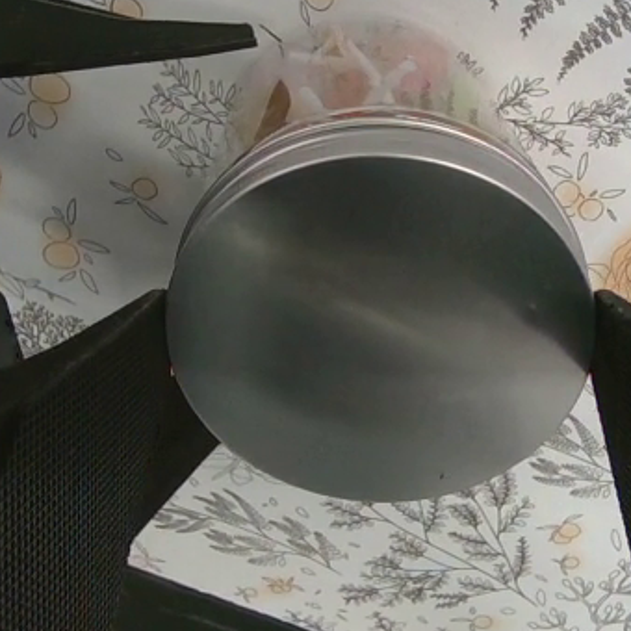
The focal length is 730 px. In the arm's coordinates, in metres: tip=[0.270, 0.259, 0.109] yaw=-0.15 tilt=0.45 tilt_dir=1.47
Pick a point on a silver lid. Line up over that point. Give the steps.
Silver lid: pixel (381, 318)
Where the gripper would land: (381, 307)
Error right in the image ≈ 0.000 m
Error up in the image ≈ 0.006 m
Image right, in the arm's axes = (cos(yaw), sin(yaw)) = (cos(-0.15), sin(-0.15)) = (0.989, -0.149)
Image up, in the arm's axes = (-sin(yaw), cos(yaw)) = (0.149, 0.989)
Move = error right × image right + error up × image up = 0.000 × (0.989, -0.149) + 0.006 × (0.149, 0.989) = (0.001, 0.006) m
New position = tip + move = (0.270, 0.259) + (0.001, 0.006) = (0.271, 0.265) m
Length of the move = √(0.001² + 0.006²) = 0.006 m
Lined up before the move (within 0.02 m)? 0.006 < 0.02, so yes
